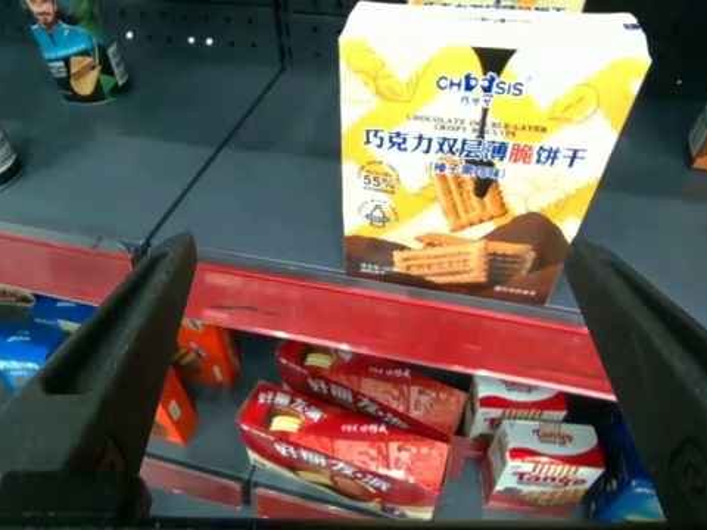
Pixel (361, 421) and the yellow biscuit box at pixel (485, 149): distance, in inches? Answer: They're about 15.6 inches apart.
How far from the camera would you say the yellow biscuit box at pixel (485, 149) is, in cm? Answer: 20.0 centimeters from the camera.
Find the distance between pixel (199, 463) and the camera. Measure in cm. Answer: It's 61.0 centimeters away.
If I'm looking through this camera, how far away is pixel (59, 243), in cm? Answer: Approximately 31.2 centimeters.
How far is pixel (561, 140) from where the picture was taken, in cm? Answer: Approximately 19.2 centimeters.
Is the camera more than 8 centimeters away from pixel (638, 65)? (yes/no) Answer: Yes
